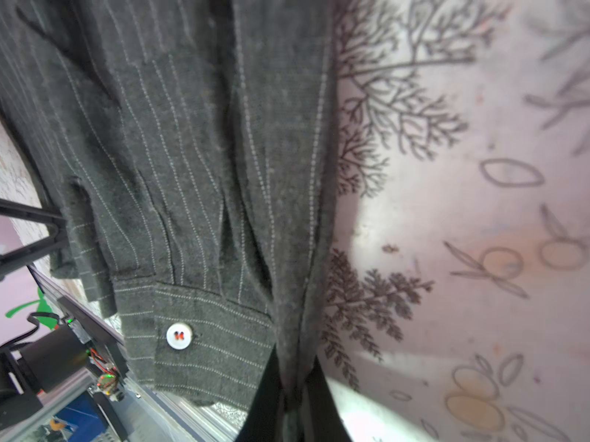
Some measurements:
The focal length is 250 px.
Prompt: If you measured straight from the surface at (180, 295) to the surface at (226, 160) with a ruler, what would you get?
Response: 7.0cm

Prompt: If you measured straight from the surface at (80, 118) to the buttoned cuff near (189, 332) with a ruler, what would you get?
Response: 9.2cm

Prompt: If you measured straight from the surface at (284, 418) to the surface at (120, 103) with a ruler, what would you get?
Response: 10.8cm

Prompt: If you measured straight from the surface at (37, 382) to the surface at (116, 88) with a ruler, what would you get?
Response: 38.7cm

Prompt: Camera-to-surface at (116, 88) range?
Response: 7.9cm

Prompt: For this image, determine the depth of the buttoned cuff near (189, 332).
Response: 11.5cm

